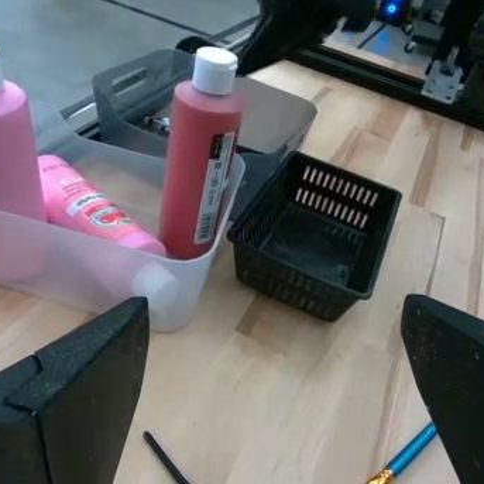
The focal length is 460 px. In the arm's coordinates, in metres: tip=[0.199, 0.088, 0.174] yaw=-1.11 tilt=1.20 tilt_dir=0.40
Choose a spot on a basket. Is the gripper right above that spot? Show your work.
Basket: pixel (323, 244)
Where the gripper would land: below the picture
Offset right in the picture: about 0.099 m
Offset up in the picture: about 0.241 m
Picture right, in the arm's axes = (cos(yaw), sin(yaw)) = (cos(-1.11), sin(-1.11)) = (0.445, -0.896)
Picture up, in the arm's axes = (-sin(yaw), cos(yaw)) = (0.896, 0.445)
Move = offset right * picture right + offset up * picture up = 0.099 * (0.445, -0.896) + 0.241 * (0.896, 0.445) = (0.260, 0.019) m
Goal = tip + move = (0.199, 0.088) + (0.260, 0.019) = (0.459, 0.107) m
Distance to move = sqrt(0.260^2 + 0.019^2) = 0.261 m
Lined up (within 0.02 m)? 0.261 >= 0.02, so no
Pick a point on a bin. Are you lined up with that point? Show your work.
Bin: pixel (48, 258)
Where the gripper would land: below the picture
Offset right in the picture: about -0.112 m
Offset up in the picture: about 0.141 m
Picture right, in the arm's axes = (cos(yaw), sin(yaw)) = (cos(-1.11), sin(-1.11)) = (0.445, -0.896)
Picture up, in the arm's axes = (-sin(yaw), cos(yaw)) = (0.896, 0.445)
Move = offset right * picture right + offset up * picture up = -0.112 * (0.445, -0.896) + 0.141 * (0.896, 0.445) = (0.076, 0.163) m
Goal = tip + move = (0.199, 0.088) + (0.076, 0.163) = (0.275, 0.251) m
Distance to move = sqrt(0.076^2 + 0.163^2) = 0.180 m
Lined up (within 0.02 m)? 0.180 >= 0.02, so no
